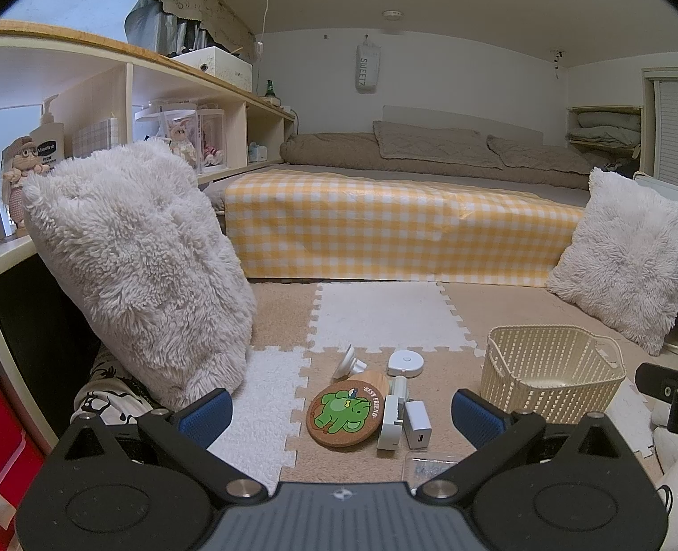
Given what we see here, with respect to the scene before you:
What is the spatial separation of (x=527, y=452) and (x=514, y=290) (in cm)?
80.2

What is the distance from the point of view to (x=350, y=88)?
194.3cm

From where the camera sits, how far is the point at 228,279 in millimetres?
470

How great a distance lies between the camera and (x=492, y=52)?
1.765 meters

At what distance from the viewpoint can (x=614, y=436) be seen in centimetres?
6.1

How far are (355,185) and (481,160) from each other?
4.608 feet

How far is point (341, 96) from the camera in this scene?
196.4 centimetres

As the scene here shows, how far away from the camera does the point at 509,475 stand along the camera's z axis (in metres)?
0.055

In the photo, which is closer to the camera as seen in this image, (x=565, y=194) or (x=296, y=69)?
(x=565, y=194)

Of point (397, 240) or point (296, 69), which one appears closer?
point (397, 240)

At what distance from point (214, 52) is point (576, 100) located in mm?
2376

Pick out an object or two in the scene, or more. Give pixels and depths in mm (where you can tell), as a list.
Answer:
- tan foam puzzle mat [365,461]: 331 mm
- white cone-shaped suction holder [349,363]: 456 mm
- white cube-shaped USB charger [417,423]: 342 mm
- clear plastic case [432,466]
- green cartoon animal [347,412]: 379 mm
- flat round white disc [405,362]: 484 mm

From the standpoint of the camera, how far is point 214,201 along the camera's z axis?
0.757 m

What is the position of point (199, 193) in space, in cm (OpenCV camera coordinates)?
(-22.9, -14.0, 50.5)

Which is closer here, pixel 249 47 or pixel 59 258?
pixel 59 258

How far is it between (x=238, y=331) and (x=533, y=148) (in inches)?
88.38

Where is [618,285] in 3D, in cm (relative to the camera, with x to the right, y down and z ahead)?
(63.0, 0.0, 55.3)

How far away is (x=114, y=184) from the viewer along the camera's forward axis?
0.294 m
